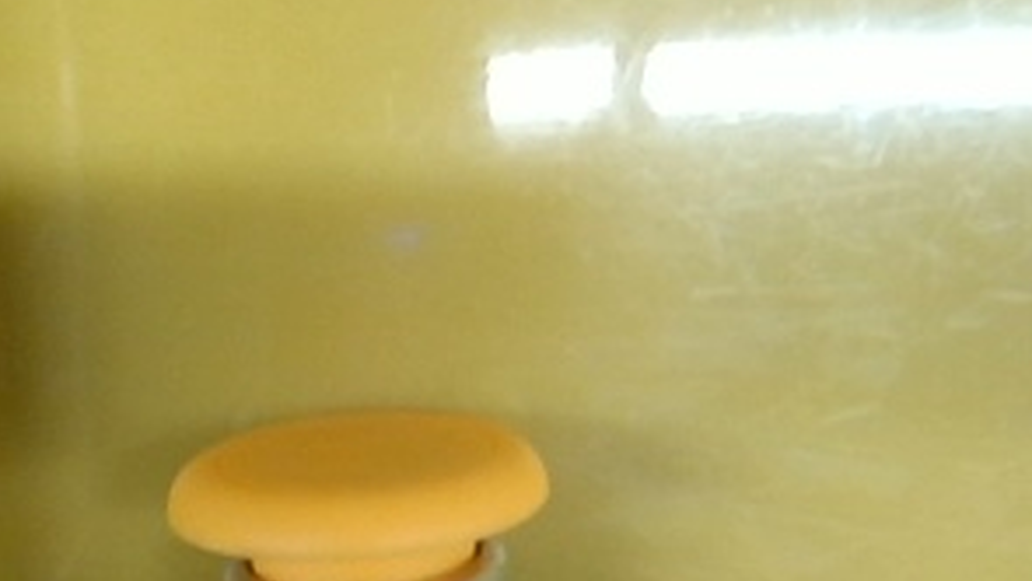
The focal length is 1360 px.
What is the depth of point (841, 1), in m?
0.150
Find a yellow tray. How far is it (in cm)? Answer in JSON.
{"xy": [953, 89], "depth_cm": 15.2}
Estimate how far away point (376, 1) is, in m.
0.149
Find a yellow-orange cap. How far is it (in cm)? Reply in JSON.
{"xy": [355, 509], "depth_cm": 13.4}
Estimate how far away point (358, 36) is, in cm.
15.0
